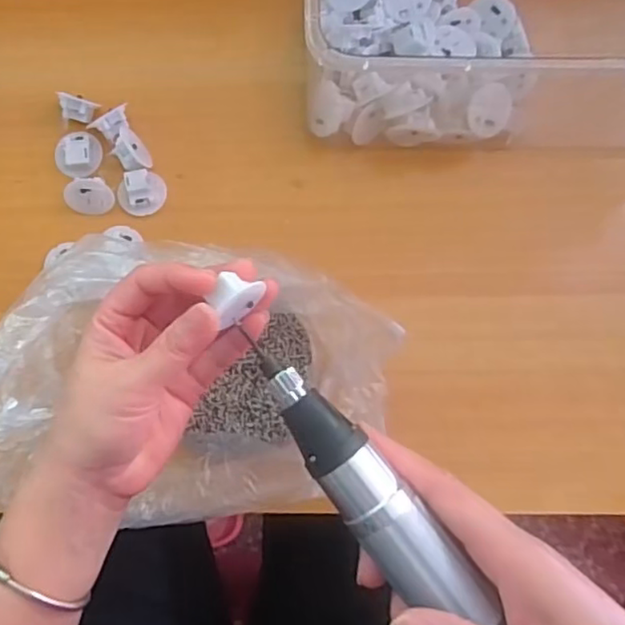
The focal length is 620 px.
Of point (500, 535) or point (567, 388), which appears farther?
point (567, 388)

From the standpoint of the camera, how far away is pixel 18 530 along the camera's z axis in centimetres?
28.1

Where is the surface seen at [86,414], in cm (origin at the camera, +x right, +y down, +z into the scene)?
(-10.4, 4.6, 27.3)

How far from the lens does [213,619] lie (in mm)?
518

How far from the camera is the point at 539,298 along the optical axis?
0.461 metres

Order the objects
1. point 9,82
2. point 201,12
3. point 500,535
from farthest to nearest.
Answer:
point 201,12, point 9,82, point 500,535

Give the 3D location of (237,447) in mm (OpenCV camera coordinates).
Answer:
(-47, 76, 368)

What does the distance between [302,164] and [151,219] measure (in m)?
0.113

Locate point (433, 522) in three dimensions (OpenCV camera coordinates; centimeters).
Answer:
(4.5, 8.6, 29.0)

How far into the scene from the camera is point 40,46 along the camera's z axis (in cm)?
41.5

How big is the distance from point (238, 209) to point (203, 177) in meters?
0.033

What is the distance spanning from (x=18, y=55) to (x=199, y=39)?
0.447ft

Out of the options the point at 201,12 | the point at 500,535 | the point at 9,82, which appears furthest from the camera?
the point at 201,12

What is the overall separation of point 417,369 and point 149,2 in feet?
1.084

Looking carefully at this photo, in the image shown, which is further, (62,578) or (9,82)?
(9,82)

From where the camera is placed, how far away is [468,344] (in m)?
0.435

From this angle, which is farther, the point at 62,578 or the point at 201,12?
the point at 201,12

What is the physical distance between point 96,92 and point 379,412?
28.9 cm

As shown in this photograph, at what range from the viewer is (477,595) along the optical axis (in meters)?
0.285

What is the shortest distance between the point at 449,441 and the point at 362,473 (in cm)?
14.1

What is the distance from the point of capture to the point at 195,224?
1.333ft

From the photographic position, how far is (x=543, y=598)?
27.4cm

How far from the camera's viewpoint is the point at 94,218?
1.285ft
